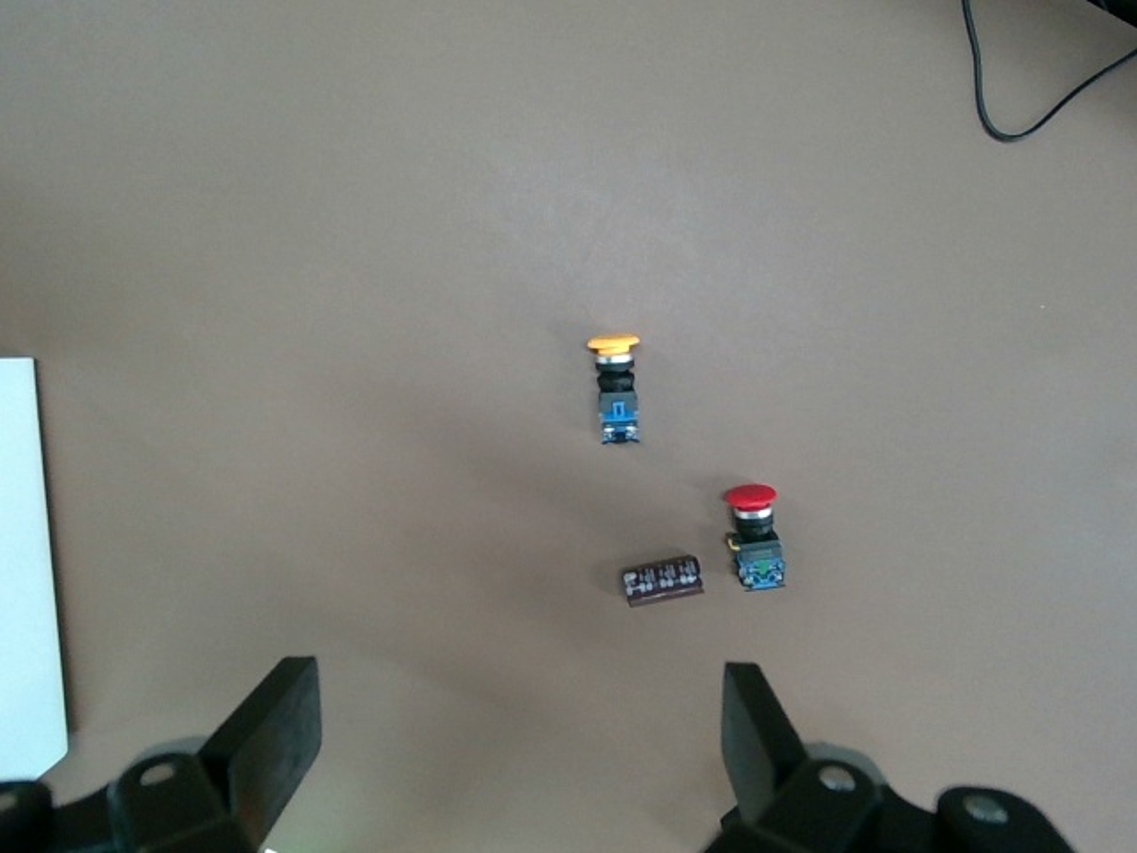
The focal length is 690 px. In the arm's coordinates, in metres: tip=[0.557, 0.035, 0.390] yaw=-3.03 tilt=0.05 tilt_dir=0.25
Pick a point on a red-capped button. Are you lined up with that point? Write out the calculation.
Red-capped button: pixel (748, 498)
Spot straight below the gripper: (577, 443)
Offset right in the picture ≈ 0.133 m
Offset up in the picture ≈ -0.041 m
Picture right, in the arm's axes = (cos(yaw), sin(yaw)) = (cos(-3.03), sin(-3.03)) = (-0.994, -0.111)
Picture up, in the arm's axes = (-sin(yaw), cos(yaw)) = (0.111, -0.994)
Move = offset right · picture right + offset up · picture up = 0.133 · (-0.994, -0.111) + (-0.041) · (0.111, -0.994) = (-0.137, 0.026) m
Target = tip + move = (0.557, 0.035) + (-0.137, 0.026) = (0.420, 0.061) m
Length of the move = √((-0.137)² + 0.026²) = 0.139 m
Lined up (within 0.02 m)? 0.139 ≥ 0.02, so no
